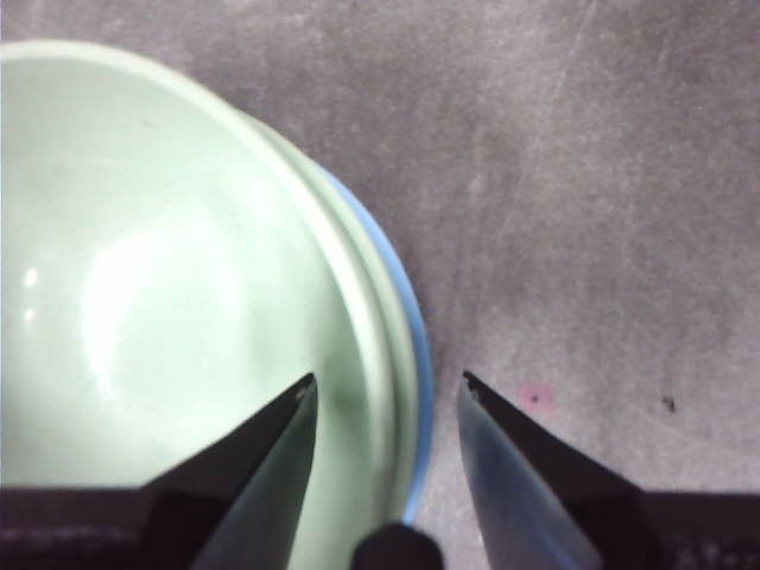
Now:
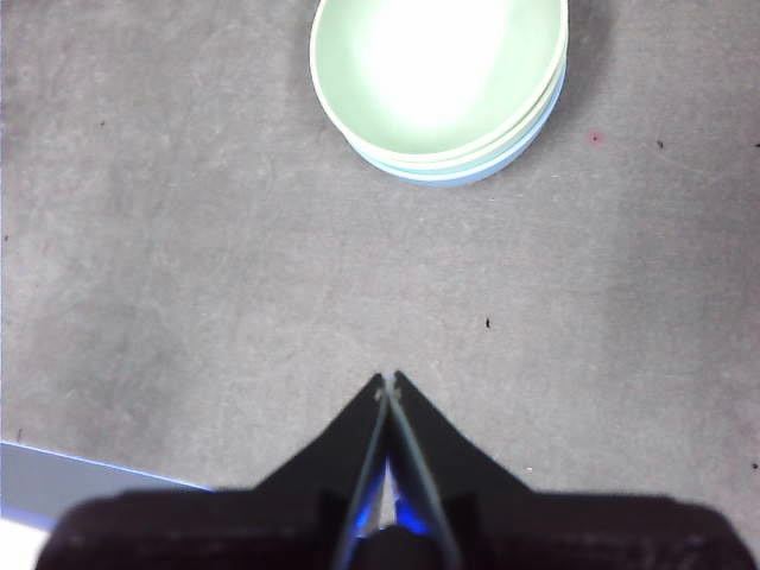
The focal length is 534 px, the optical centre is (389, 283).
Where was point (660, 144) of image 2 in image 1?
[668, 401]
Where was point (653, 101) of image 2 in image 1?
[636, 307]
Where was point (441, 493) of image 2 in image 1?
on the gripper
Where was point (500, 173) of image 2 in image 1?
hidden
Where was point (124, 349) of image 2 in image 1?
out of view
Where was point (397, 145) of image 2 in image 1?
hidden
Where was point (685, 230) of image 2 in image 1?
out of view
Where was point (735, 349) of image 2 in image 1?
out of view
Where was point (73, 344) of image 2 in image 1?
out of view
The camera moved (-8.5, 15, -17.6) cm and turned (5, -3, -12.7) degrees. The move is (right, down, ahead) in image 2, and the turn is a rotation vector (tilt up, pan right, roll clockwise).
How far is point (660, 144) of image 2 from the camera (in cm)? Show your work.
Match in image 1: (668, 401)
Lens distortion: small
Corrected for the turn = (668, 401) rotated by (-5, 3, 12.7) degrees = (673, 521)
Parallax in y = 521 − 144 = 377 px
Pixels from centre = 521 − 283 = 238 px
Depth = (focal length × move down − pixels from centre × move ahead) ÷ parallax = (534 × 15 − 238 × (-17.6)) ÷ 377 = (8010 − (-4188.8)) ÷ 377 = 12198.8 ÷ 377 = 32.4 cm
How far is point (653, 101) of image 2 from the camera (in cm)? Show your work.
Match in image 1: (636, 307)
Lens distortion: small
Corrected for the turn = (636, 307) rotated by (-5, 3, 12.7) degrees = (657, 414)
Parallax in y = 414 − 101 = 313 px
Pixels from centre = 414 − 283 = 131 px
Depth = (focal length × move down − pixels from centre × move ahead) ÷ parallax = (534 × 15 − 131 × (-17.6)) ÷ 313 = (8010 − (-2305.6)) ÷ 313 = 10315.6 ÷ 313 = 33.0 cm
